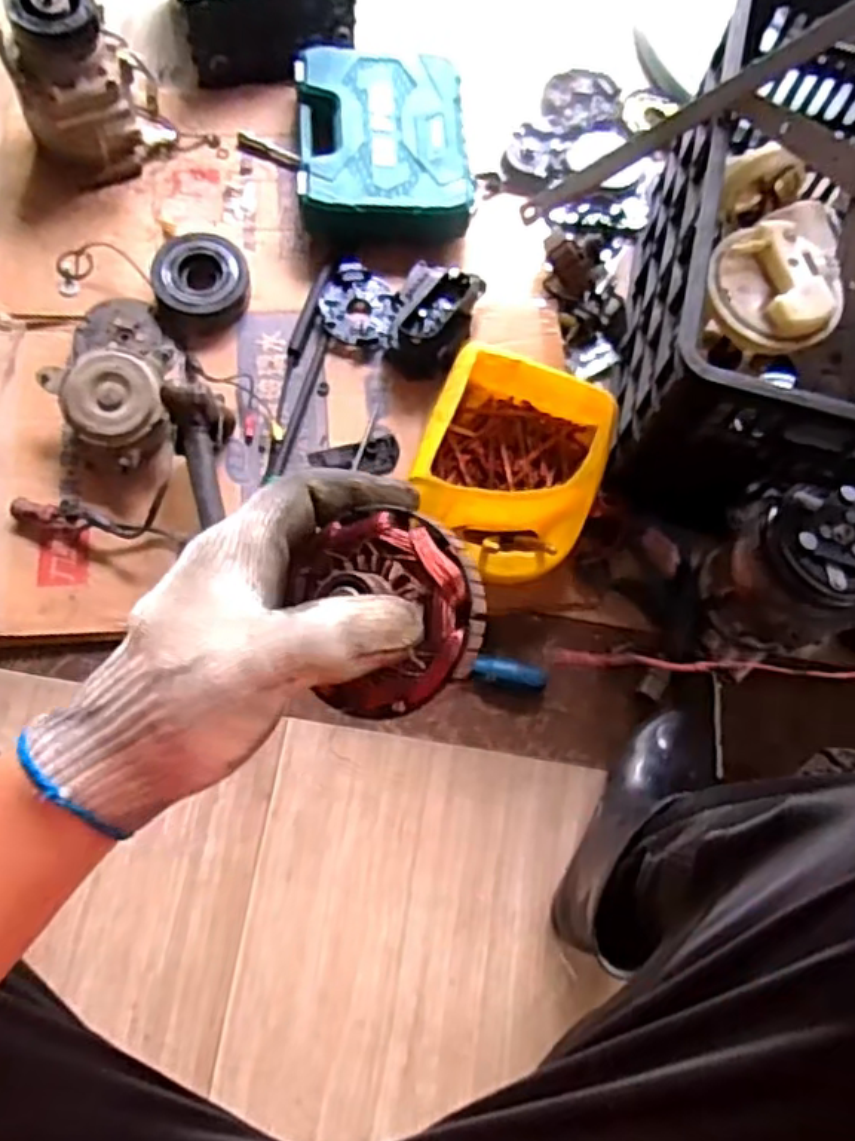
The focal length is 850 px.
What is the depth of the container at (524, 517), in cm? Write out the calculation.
Edge pixels: (562, 371), (483, 581)
Real size ≈ 23.0 cm
Size in the image = √((562 − 483)² + (581 − 371)²) = 224 px
Distance from the camera = focal length × real size ÷ size in the image = 850 × 23.0 ÷ 224 = 87.3 cm
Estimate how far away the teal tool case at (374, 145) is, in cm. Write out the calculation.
Edge pixels: (384, 55), (384, 242)
Real size ≈ 22.5 cm
Size in the image = 242 − 55 = 187 px
Distance from the camera = focal length × real size ÷ size in the image = 850 × 22.5 ÷ 187 = 102.3 cm
